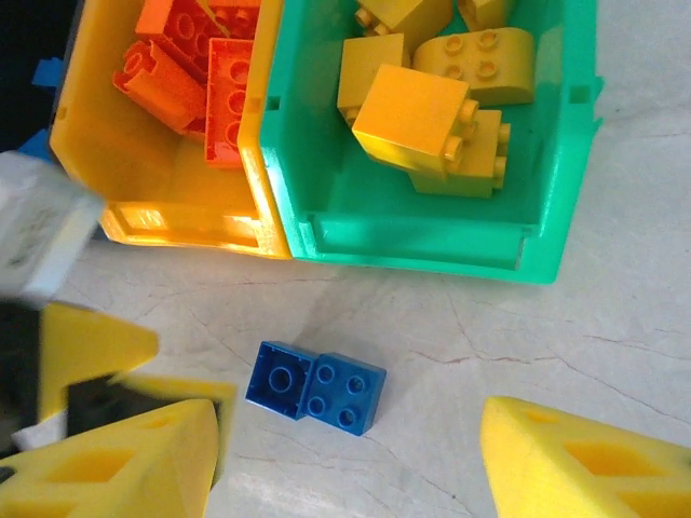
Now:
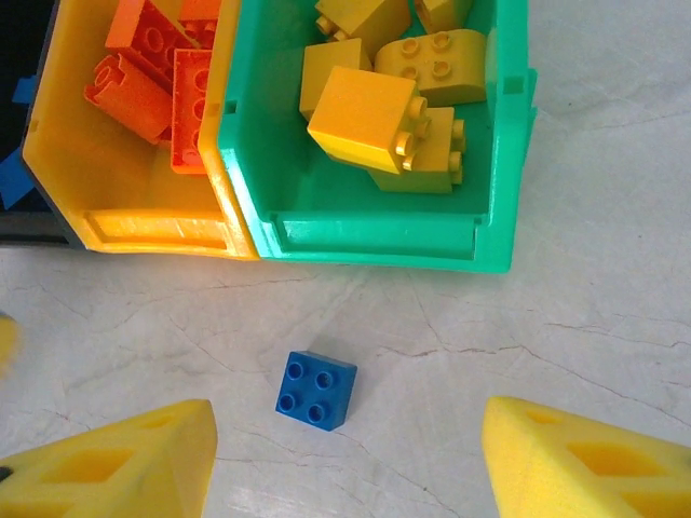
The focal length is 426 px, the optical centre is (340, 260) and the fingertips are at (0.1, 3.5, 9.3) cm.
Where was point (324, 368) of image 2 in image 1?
[356, 372]
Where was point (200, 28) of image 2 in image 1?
[230, 15]
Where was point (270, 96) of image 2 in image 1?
[310, 92]
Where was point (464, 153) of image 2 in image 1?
[508, 158]
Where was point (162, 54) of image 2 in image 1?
[192, 41]
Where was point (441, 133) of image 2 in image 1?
[487, 137]
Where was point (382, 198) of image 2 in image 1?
[418, 200]
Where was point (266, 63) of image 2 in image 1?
[307, 56]
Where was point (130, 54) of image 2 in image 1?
[162, 41]
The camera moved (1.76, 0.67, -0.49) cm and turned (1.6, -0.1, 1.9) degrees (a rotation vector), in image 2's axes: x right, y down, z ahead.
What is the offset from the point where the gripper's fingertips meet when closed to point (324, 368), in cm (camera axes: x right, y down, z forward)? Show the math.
In image 1: (356, 372)
Lens distortion: small
Corrected for the turn = (356, 372) rotated by (-1.6, 0.1, -1.9) degrees = (361, 384)
Parallax in x = 361 - 324 = 37 px
Pixels from centre = 361 - 340 = 21 px
Depth = (focal length × move right - pixels from centre × move ahead) / parallax = (426 × 1.76 - 21 × (-0.49)) / 37 = (749.76 - (-10.29)) / 37 = 760.05 / 37 = 20.5 cm
Right of the camera = (x - centre x) × depth / focal length = (324 - 340) × 20.5 / 426 = -0.8 cm
Down from the camera = (y - centre y) × depth / focal length = (368 - 260) × 20.5 / 426 = 5.2 cm
Offset = (right, down, depth) - fingertips = (-0.8, 5.2, 20.5) - (0.1, 3.5, 9.3) = (-0.9, 1.7, 11.2) cm
Is that point where the fingertips would close? no
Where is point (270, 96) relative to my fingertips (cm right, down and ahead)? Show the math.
In image 1: (310, 92)
Lens distortion: small
Corrected for the turn = (310, 92) rotated by (-1.6, 0.1, -1.9) degrees = (306, 107)
Parallax in x = 306 - 270 = 36 px
Pixels from centre = 306 - 340 = -34 px
Depth = (focal length × move right - pixels from centre × move ahead) / parallax = (426 × 1.76 - (-34) × (-0.49)) / 36 = (749.76 - 16.66) / 36 = 733.1 / 36 = 20.4 cm
Right of the camera = (x - centre x) × depth / focal length = (270 - 340) × 20.4 / 426 = -3.4 cm
Down from the camera = (y - centre y) × depth / focal length = (96 - 260) × 20.4 / 426 = -7.9 cm
Offset = (right, down, depth) - fingertips = (-3.4, -7.9, 20.4) - (0.1, 3.5, 9.3) = (-3.5, -11.4, 11.1) cm
Is that point where the fingertips would close? no
